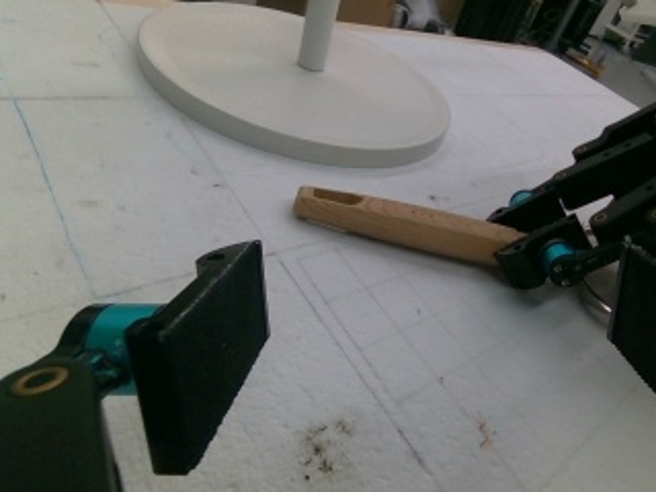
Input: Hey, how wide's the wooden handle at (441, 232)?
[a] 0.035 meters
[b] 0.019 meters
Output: [b] 0.019 meters
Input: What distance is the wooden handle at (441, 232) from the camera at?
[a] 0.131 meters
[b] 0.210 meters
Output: [b] 0.210 meters
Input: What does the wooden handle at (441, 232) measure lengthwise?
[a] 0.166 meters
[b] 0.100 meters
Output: [b] 0.100 meters
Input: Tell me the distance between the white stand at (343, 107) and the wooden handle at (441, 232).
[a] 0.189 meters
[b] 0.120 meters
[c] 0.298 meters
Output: [b] 0.120 meters
